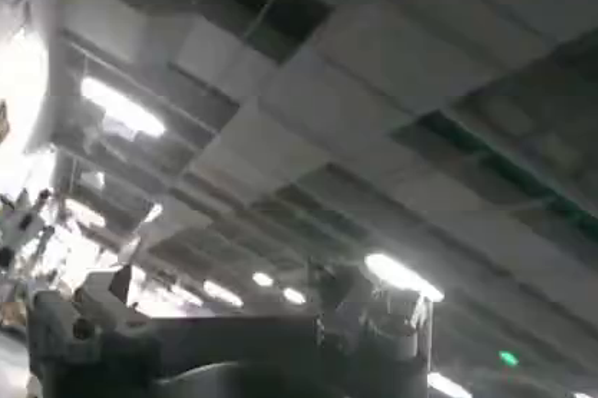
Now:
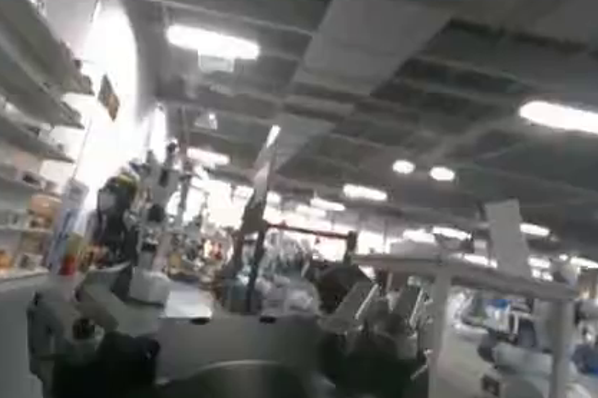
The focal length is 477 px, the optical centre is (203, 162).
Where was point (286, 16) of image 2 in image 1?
[196, 108]
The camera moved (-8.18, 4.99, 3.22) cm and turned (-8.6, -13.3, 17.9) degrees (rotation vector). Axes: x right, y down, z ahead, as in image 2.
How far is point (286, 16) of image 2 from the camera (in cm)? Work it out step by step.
Same point in image 1: (196, 108)
Lens distortion: small
Without the rotation = (196, 108) rotated by (8.6, 13.3, -17.9) degrees = (279, 20)
Shift in x = 279 − 286 = -7 px, too small to triangulate
Depth ≈ 559.4 cm
